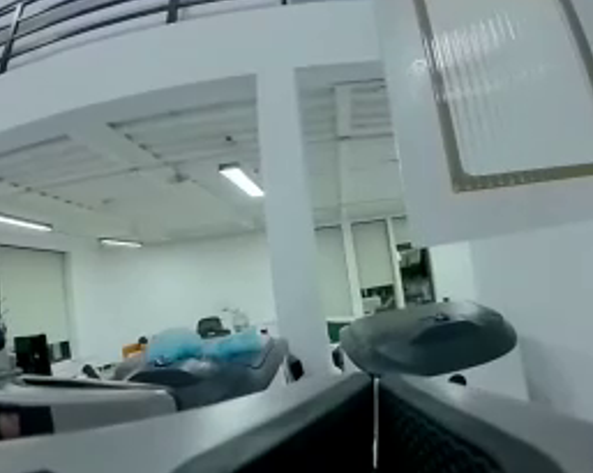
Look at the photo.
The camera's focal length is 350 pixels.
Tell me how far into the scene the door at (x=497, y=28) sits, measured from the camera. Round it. Roughly 30 cm.
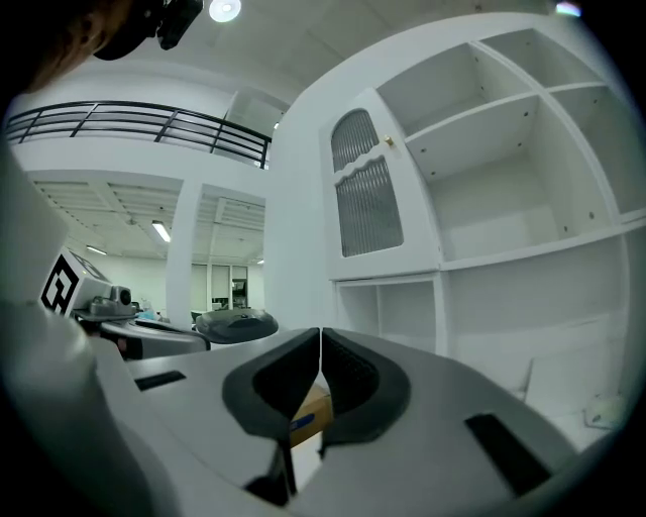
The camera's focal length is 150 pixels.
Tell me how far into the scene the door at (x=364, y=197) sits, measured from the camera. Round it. Roughly 39 cm.
